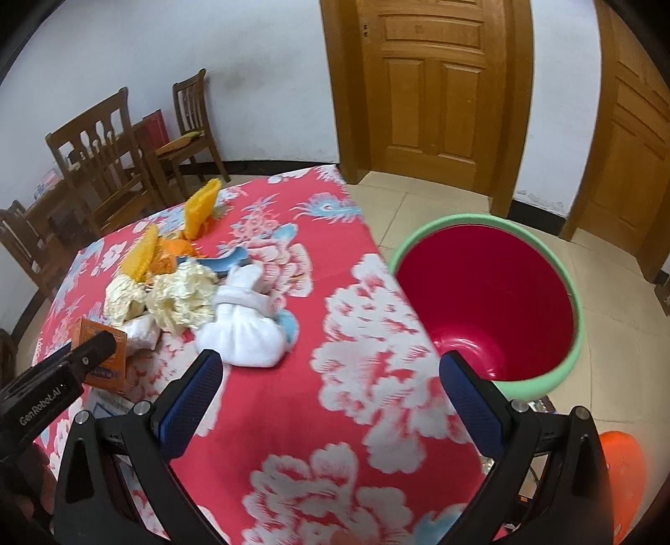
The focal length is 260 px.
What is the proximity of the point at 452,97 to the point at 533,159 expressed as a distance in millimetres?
528

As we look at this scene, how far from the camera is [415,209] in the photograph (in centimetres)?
124.8

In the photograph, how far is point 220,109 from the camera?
1.429 meters

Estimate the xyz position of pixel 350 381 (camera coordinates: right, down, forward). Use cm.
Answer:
(1.3, 7.1, 16.6)

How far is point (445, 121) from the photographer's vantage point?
112.6cm

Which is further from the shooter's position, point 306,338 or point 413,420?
point 306,338

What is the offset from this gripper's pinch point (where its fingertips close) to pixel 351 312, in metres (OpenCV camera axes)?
(0.014, -0.009, 0.077)

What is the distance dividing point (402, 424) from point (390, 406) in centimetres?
1.5

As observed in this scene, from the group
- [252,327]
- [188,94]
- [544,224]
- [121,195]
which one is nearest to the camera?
[252,327]

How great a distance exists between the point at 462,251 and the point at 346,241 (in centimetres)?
18.8

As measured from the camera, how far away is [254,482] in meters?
0.120

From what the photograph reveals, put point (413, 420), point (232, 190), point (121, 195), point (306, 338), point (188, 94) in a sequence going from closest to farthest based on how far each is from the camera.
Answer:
point (413, 420) → point (306, 338) → point (232, 190) → point (121, 195) → point (188, 94)

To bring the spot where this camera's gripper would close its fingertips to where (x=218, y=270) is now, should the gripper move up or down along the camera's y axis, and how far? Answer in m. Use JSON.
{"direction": "up", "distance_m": 0.044}

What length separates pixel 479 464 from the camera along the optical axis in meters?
0.112

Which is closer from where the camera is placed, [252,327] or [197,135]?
[252,327]

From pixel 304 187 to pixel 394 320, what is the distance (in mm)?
256

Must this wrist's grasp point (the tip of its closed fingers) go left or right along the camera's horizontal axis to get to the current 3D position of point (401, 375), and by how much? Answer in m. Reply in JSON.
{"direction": "right", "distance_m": 0.047}

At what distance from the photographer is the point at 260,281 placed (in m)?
0.202

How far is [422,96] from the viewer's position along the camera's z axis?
1081 millimetres

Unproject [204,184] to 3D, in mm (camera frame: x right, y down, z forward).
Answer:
(-1046, -769, 1835)

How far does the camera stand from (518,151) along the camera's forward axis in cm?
85.9

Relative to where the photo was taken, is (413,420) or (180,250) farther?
(180,250)

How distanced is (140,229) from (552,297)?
65.0 cm

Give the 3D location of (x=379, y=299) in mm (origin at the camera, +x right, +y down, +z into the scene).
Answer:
(39, 18, 211)

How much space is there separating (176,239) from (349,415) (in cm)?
26.0

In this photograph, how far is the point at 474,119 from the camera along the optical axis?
1032 millimetres

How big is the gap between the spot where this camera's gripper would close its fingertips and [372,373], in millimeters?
56
